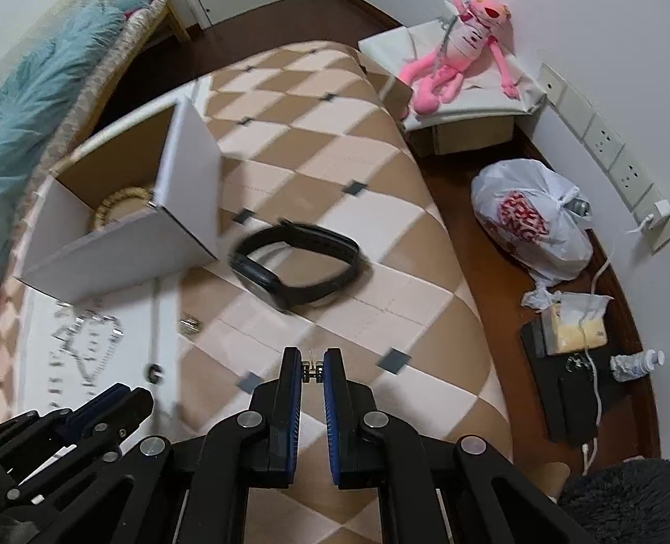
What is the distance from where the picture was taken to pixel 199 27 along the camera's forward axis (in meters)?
1.64

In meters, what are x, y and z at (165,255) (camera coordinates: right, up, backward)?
(-0.115, 0.012, -0.193)

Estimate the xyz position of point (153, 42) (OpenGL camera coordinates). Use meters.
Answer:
(-1.305, 1.741, -1.594)

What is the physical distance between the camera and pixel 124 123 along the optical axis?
0.35 meters

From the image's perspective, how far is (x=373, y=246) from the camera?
0.645ft

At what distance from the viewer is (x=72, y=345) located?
0.681 ft

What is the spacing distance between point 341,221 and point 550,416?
58.8 cm

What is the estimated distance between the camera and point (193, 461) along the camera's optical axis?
0.06 m

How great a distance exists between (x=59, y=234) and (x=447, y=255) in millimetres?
342

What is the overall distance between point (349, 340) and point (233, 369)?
73 millimetres

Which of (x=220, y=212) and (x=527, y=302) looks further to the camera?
(x=527, y=302)

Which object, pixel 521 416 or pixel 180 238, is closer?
pixel 180 238

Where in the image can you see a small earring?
(312, 371)

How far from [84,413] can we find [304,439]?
125 millimetres

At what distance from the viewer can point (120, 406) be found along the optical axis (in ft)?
0.42

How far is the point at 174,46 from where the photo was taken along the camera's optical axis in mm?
1638

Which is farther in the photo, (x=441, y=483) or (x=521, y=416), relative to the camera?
(x=521, y=416)

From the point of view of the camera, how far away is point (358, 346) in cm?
17.3
